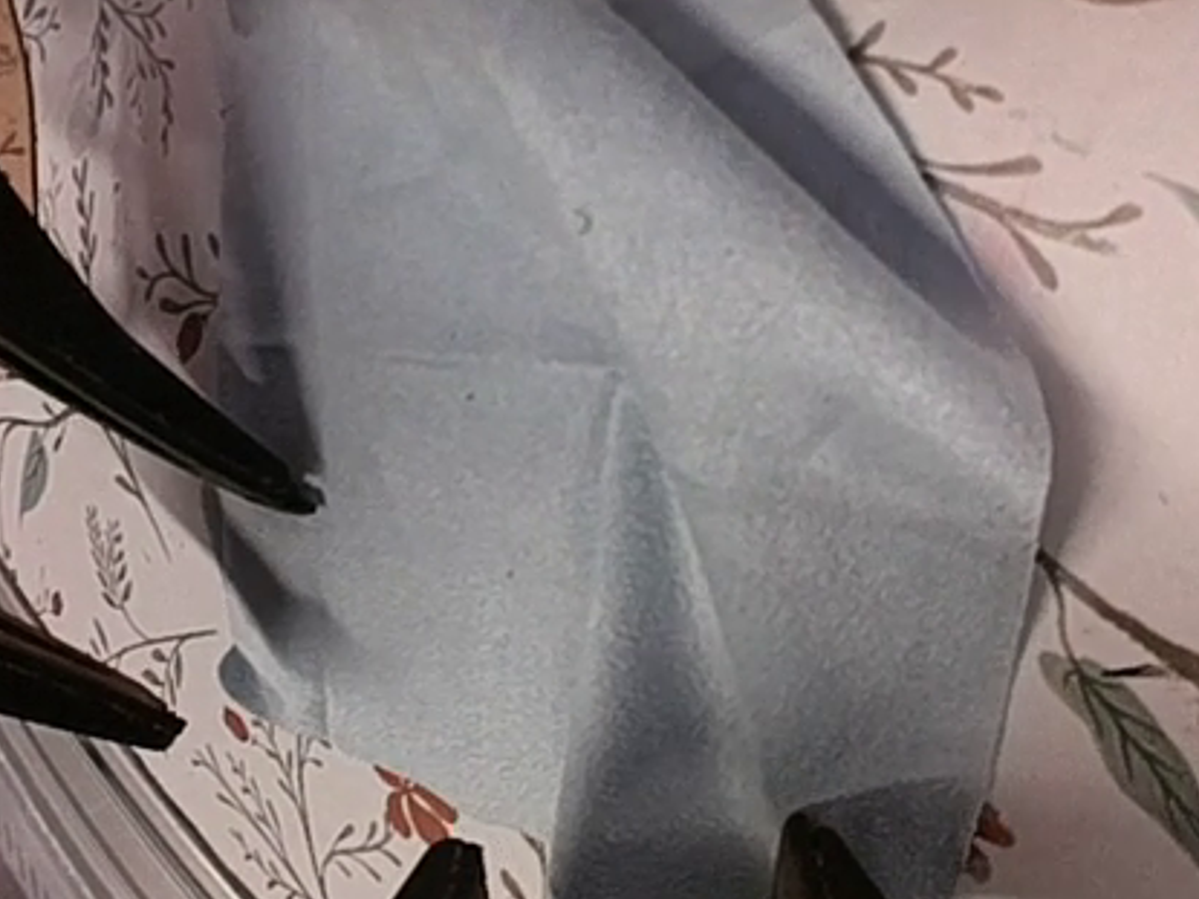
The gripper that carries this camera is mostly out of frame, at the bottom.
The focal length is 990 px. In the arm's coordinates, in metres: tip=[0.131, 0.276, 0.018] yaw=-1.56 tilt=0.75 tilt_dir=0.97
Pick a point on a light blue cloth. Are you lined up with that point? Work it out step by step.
Light blue cloth: pixel (645, 356)
Where the gripper would land if lowered straight down: (679, 846)
Offset right in the image ~ -0.002 m
Offset up in the image ~ 0.054 m
Image right, in the arm's axes = (cos(yaw), sin(yaw)) = (cos(-1.56), sin(-1.56)) = (0.011, -1.000)
Image up, in the arm's axes = (-sin(yaw), cos(yaw)) = (1.000, 0.011)
Move = offset right * image right + offset up * image up = -0.002 * (0.011, -1.000) + 0.054 * (1.000, 0.011) = (0.054, 0.003) m
Target = tip + move = (0.131, 0.276) + (0.054, 0.003) = (0.185, 0.279) m
Distance to move = sqrt(0.054**2 + 0.003**2) = 0.054 m
Lined up (within 0.02 m)? 0.054 >= 0.02, so no
